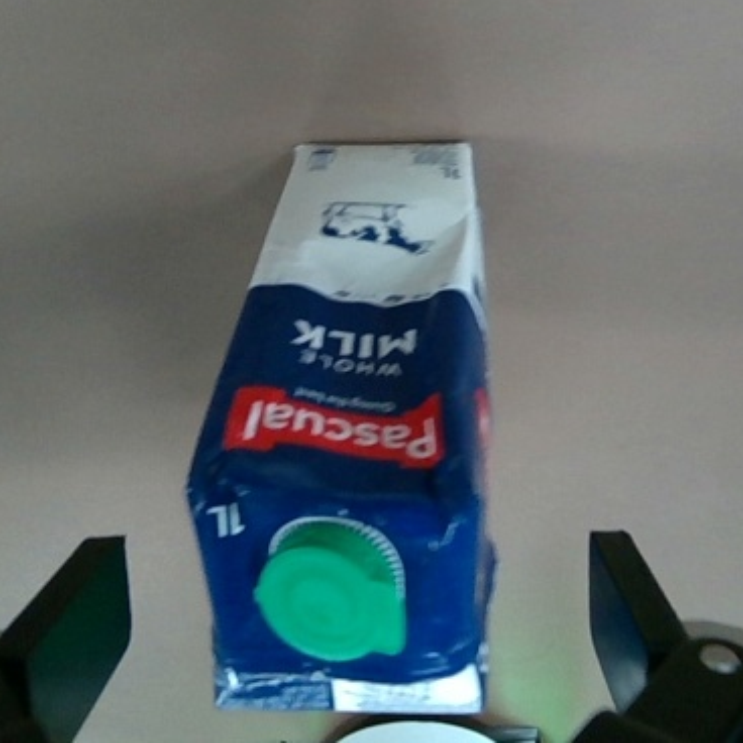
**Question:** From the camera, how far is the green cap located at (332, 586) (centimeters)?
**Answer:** 17.0 cm

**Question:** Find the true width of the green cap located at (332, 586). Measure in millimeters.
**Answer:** 33 mm

